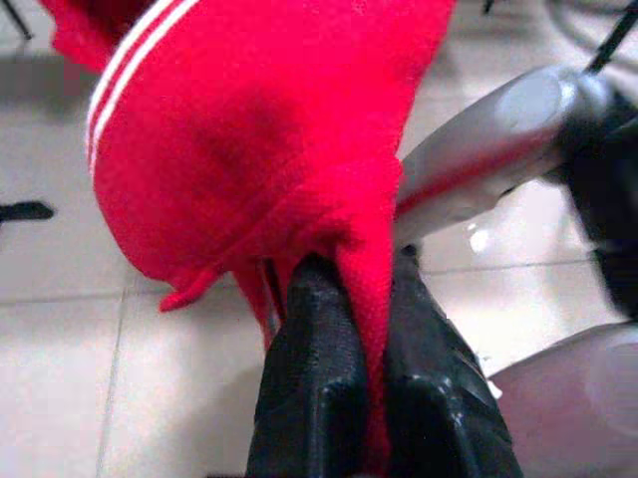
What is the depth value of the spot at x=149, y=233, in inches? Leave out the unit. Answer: 4
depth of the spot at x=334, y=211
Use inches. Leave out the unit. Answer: 3
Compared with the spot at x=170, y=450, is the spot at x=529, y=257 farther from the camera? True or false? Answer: true
